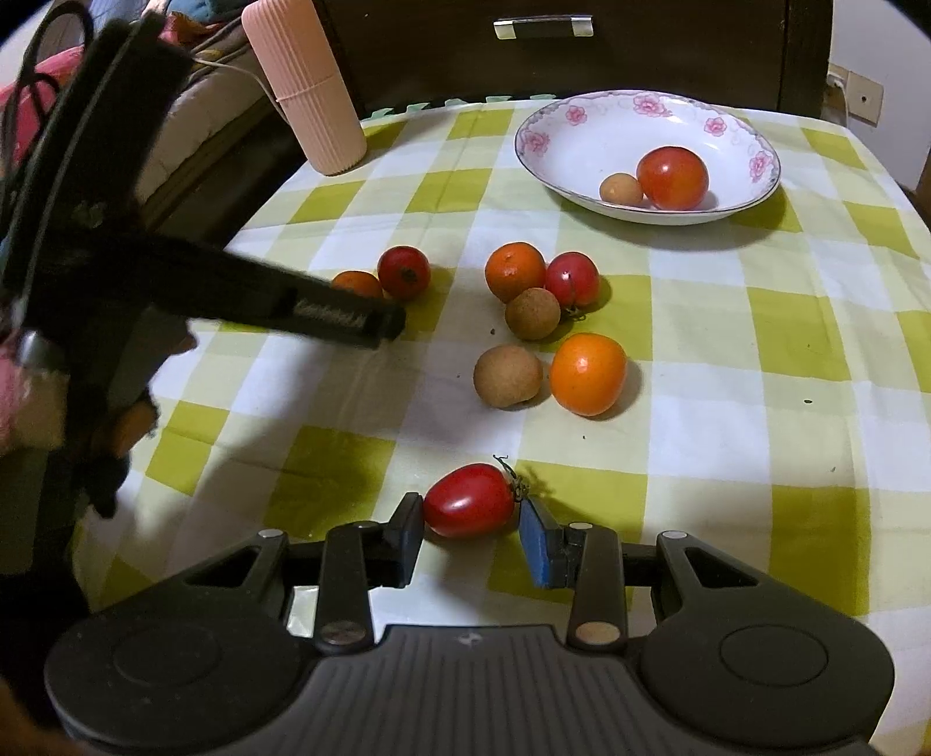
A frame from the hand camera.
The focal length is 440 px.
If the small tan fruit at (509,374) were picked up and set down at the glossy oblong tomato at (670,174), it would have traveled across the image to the right.
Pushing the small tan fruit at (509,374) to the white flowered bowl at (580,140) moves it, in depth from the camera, farther
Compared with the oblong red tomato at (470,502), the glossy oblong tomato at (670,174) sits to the right in the photo.
